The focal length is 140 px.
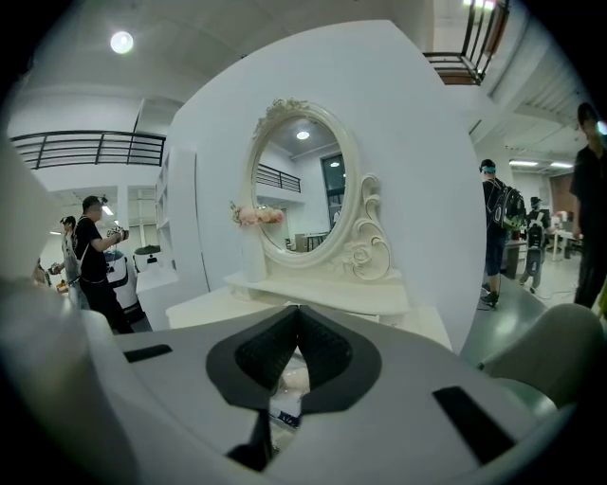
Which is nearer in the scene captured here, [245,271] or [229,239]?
[245,271]

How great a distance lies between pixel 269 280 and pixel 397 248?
0.486 m

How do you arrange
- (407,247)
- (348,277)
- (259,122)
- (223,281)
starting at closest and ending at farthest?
1. (407,247)
2. (348,277)
3. (259,122)
4. (223,281)

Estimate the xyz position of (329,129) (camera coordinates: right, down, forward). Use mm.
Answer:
(98, -389, 421)

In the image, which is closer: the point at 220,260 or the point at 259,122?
the point at 259,122

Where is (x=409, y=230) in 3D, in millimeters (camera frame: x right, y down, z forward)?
(316, -28, 361)

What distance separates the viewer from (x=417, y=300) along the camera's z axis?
359 millimetres

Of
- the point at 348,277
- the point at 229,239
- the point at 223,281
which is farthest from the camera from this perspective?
the point at 223,281

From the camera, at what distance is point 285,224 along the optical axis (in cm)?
67.2

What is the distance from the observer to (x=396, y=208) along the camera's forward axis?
0.372 metres

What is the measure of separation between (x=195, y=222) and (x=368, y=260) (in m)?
1.399

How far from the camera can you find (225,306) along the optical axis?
0.547 m

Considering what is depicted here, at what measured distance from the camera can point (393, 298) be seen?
31.1 cm

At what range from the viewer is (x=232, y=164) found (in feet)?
2.599

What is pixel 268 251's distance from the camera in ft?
1.995

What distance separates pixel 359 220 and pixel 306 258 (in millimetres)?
229

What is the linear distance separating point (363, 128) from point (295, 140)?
0.293m

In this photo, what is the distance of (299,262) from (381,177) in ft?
1.331

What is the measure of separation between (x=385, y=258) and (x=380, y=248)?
3.1 cm

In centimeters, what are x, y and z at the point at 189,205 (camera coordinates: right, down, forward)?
(-101.9, -31.9, 108.1)

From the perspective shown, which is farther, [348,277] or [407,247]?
[348,277]

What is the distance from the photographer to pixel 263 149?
0.620 meters

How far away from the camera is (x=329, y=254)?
1.528 ft
